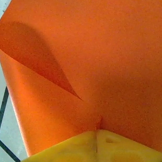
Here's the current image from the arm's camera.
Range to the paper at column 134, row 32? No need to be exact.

Depth: 8cm.

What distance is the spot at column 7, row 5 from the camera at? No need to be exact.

Roughly 12cm from the viewpoint.

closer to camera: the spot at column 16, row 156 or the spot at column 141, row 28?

The spot at column 141, row 28 is closest.

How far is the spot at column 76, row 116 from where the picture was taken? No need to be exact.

10cm or so.

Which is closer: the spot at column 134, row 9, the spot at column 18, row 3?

The spot at column 134, row 9, I think.

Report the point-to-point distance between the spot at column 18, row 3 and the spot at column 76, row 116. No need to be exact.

Approximately 7cm.

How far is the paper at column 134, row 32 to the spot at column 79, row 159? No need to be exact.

Estimated: 5cm.

